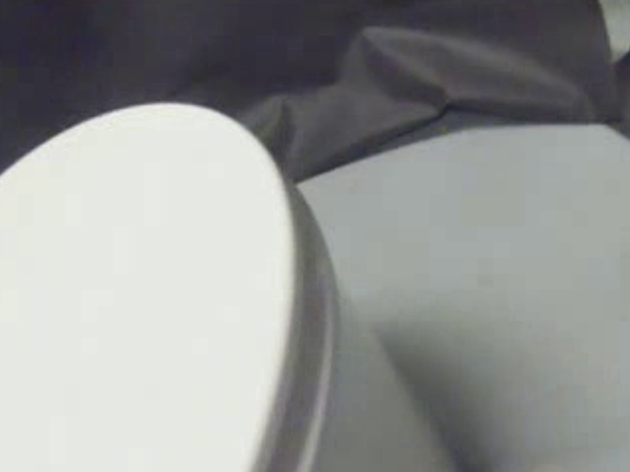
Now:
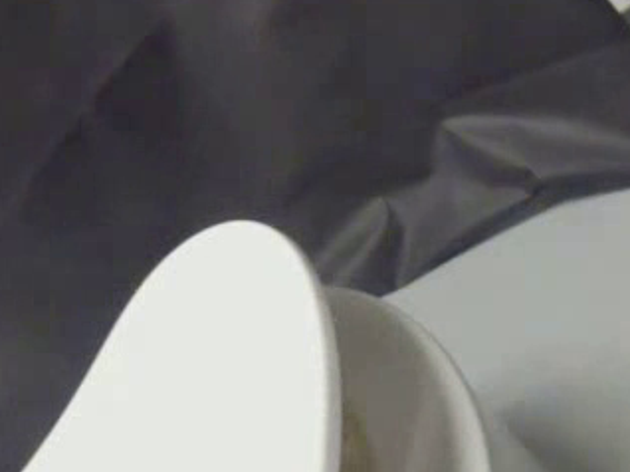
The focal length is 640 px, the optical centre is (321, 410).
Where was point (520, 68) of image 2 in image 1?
out of view
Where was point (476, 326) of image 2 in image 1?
[358, 238]
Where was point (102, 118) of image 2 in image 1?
out of view
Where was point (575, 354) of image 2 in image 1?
[446, 280]
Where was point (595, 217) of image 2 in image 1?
[498, 148]
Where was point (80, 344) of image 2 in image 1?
out of view
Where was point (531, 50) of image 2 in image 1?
out of view
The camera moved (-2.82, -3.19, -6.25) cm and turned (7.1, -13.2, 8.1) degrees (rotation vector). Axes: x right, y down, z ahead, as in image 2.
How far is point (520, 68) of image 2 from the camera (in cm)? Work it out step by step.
Match in image 1: out of view, so can't triangulate
Estimated depth ≈ 68.5 cm
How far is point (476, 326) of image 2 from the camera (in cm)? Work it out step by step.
Match in image 1: (358, 238)
Lens distortion: too large to triangulate
Estimated depth ≈ 82.0 cm
